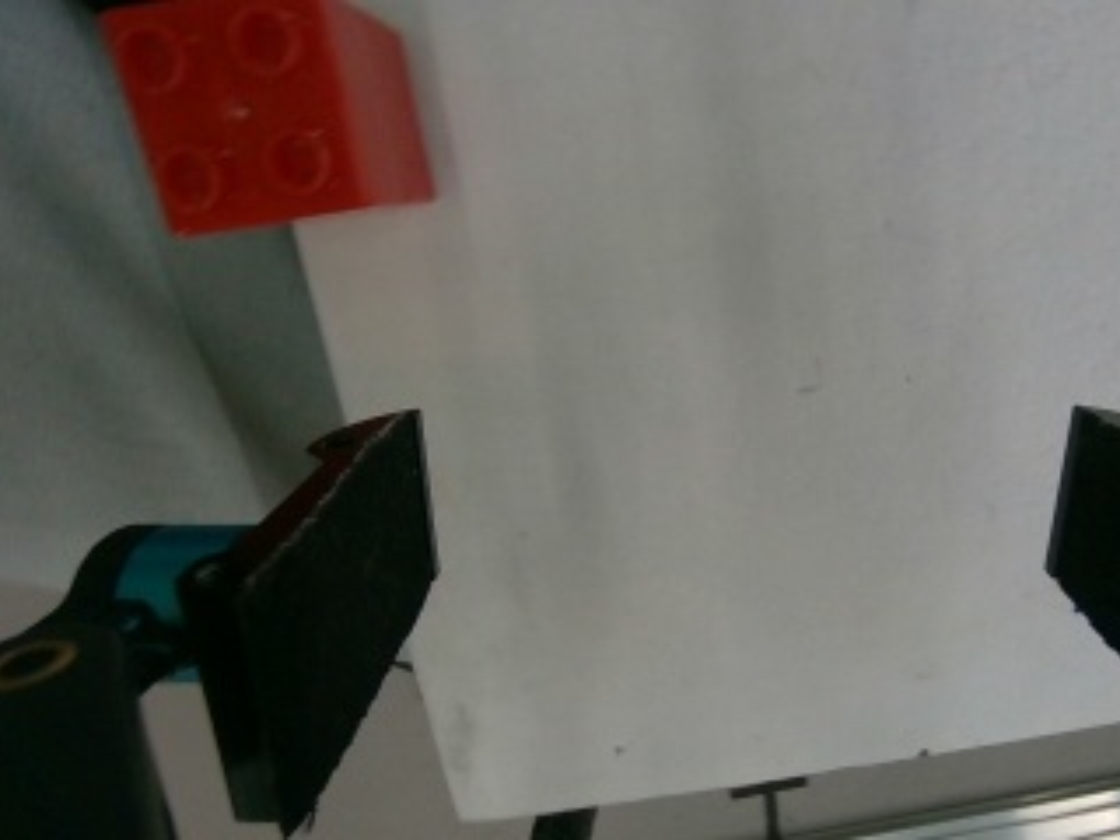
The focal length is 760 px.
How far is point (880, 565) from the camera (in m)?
0.18
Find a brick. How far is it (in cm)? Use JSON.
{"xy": [257, 106], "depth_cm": 10.8}
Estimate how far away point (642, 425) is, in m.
0.17
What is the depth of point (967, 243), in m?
0.16
